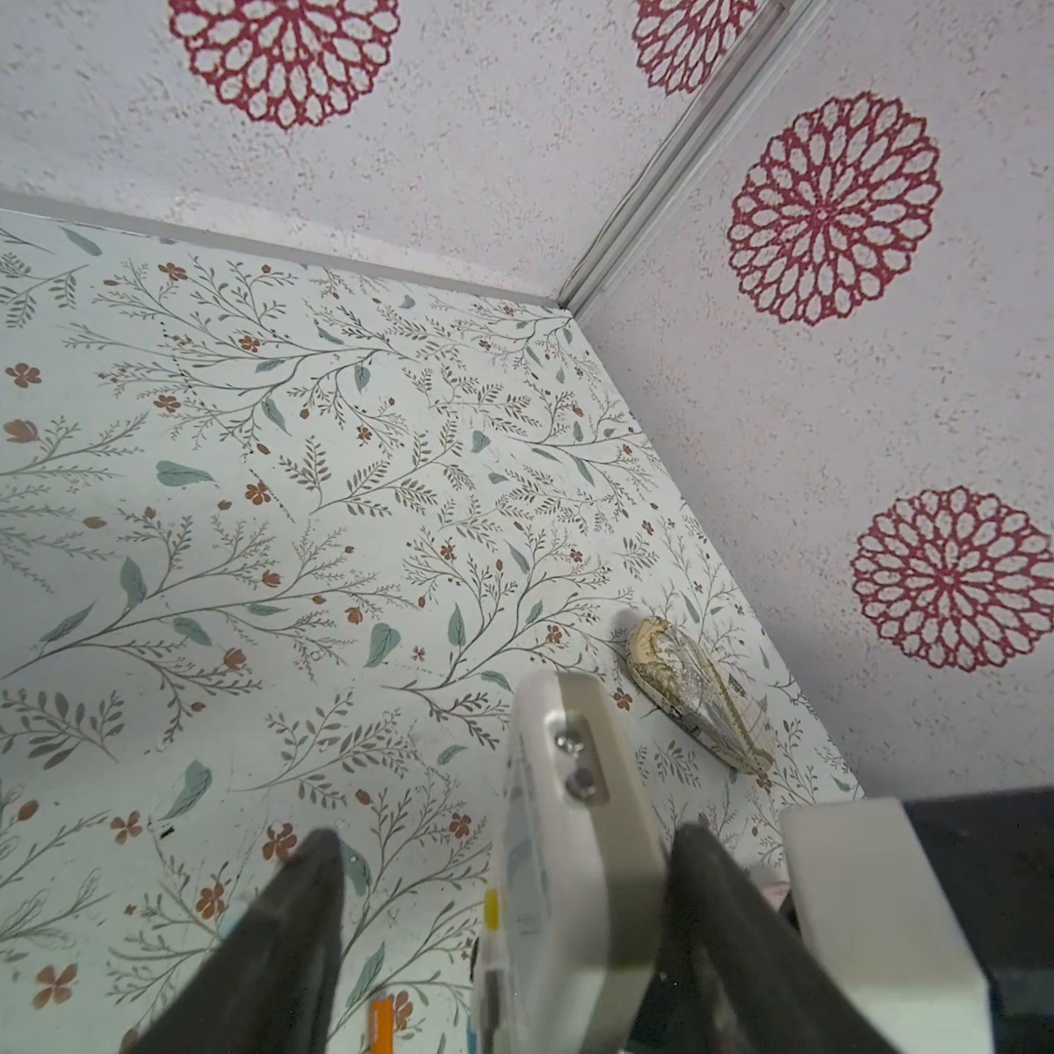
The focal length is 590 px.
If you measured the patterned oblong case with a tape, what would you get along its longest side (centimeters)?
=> Approximately 16.1 centimetres
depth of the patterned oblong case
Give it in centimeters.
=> Approximately 48.5 centimetres
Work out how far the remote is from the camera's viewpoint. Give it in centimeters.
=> Approximately 8.0 centimetres
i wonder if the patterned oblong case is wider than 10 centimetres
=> No
